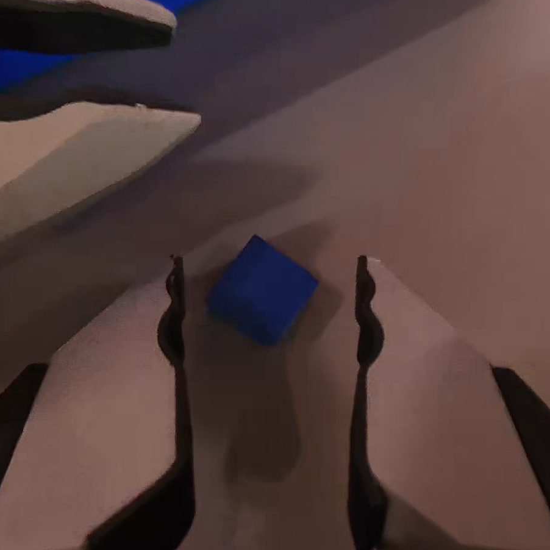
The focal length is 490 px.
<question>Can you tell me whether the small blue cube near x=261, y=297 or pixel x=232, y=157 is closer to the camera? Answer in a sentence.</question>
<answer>Of the small blue cube near x=261, y=297 and pixel x=232, y=157, the shallower in depth is the small blue cube near x=261, y=297.</answer>
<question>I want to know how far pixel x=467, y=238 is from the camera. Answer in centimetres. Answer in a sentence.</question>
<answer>In this image, the depth of pixel x=467, y=238 is roughly 18.7 centimeters.</answer>
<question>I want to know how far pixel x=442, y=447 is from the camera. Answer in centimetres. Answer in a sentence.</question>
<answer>The range from the camera to pixel x=442, y=447 is 7.5 centimeters.</answer>
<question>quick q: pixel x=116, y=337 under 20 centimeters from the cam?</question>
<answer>Yes.</answer>
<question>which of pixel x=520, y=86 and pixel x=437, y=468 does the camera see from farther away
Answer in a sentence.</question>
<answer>In this photo, of pixel x=520, y=86 and pixel x=437, y=468, the more distant one is pixel x=520, y=86.</answer>
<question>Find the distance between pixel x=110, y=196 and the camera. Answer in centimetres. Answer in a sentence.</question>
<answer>Pixel x=110, y=196 has a depth from the camera of 17.5 centimeters.</answer>
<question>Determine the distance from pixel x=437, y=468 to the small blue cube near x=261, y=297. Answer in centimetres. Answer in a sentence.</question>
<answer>Measured point to point, pixel x=437, y=468 and the small blue cube near x=261, y=297 are 8.5 centimeters apart.</answer>
